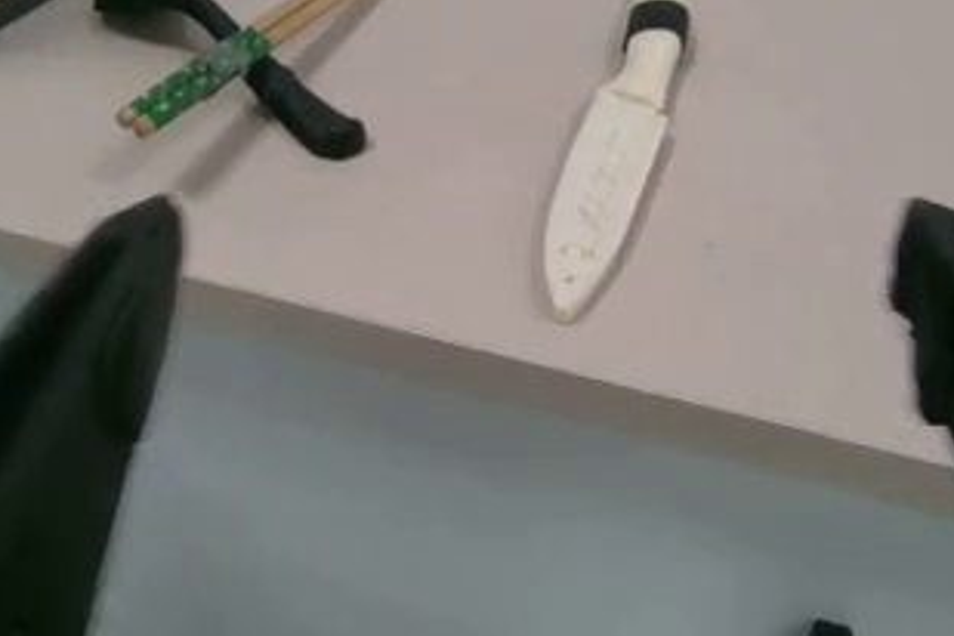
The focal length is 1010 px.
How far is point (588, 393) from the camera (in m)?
0.262
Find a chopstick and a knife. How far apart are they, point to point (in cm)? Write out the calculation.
Chopstick: at (242, 50), depth ≈ 34.3 cm
Knife: at (625, 125), depth ≈ 33.3 cm
Difference in the image plane ≈ 13.2 cm
Depth difference = 34.3 − 33.3 = 1.0 cm
Total distance = √(difference in the image plane² + depth difference²) = √(13.2² + 1.0²) = 13.2 cm
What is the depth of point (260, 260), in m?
0.293
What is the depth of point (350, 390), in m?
0.313
